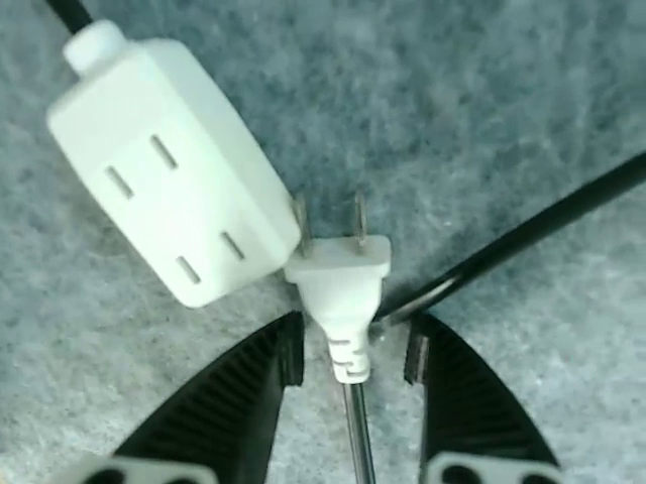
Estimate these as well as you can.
- the white two-prong plug at 341,274 depth from viewpoint: 0.098 m
- camera-to-spot at pixel 118,22 distance: 0.089 m
- the spot at pixel 223,212 camera range: 0.083 m
- the spot at pixel 476,424 depth value: 0.084 m
